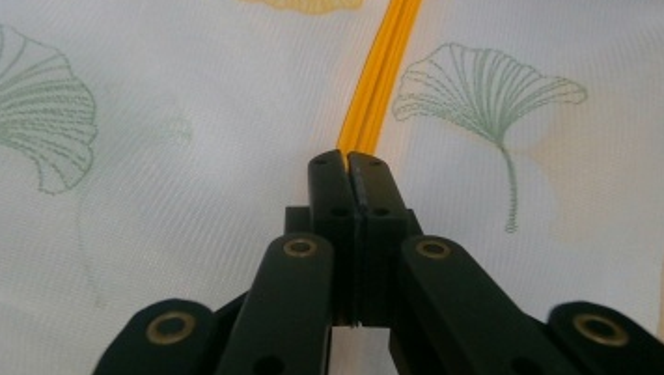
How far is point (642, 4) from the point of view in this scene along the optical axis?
13.9 cm

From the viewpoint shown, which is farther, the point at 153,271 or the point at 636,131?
the point at 636,131

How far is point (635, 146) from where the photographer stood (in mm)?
129

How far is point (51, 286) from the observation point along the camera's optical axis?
9.5 cm

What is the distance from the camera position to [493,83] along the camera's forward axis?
13.2 centimetres

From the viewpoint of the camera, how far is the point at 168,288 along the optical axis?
10.0 centimetres

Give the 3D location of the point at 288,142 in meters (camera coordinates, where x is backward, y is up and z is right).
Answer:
(-0.116, 0.013, -0.013)

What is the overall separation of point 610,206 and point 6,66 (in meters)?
0.181

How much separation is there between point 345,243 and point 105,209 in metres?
0.066

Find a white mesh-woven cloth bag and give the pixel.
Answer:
[200, 187]

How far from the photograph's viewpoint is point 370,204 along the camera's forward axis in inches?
3.19

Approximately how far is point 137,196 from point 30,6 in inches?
2.63

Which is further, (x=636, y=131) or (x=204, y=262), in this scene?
(x=636, y=131)

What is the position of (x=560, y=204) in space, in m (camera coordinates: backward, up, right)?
(-0.125, -0.005, 0.070)

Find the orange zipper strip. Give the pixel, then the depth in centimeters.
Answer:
(383, 77), 12.6 centimeters

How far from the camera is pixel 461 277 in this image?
0.203 ft

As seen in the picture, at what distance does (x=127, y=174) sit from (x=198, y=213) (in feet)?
0.071

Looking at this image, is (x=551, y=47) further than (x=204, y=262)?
Yes

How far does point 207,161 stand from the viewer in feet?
0.362
